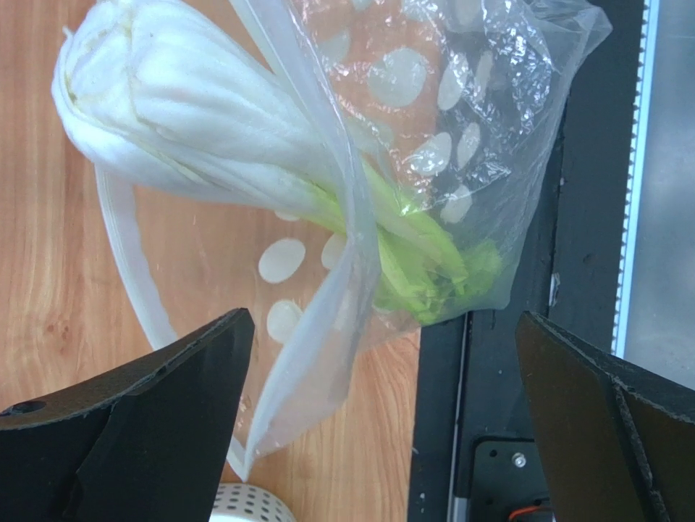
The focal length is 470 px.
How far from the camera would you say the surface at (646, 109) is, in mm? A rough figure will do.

Roughly 352 mm.

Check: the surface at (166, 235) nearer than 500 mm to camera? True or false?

True

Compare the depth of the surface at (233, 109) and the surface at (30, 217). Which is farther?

I'd go with the surface at (30, 217).

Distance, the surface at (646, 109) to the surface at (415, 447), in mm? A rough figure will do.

I get 327 mm.

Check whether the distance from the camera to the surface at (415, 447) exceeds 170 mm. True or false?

True

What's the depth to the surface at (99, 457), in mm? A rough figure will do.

The depth is 74 mm.

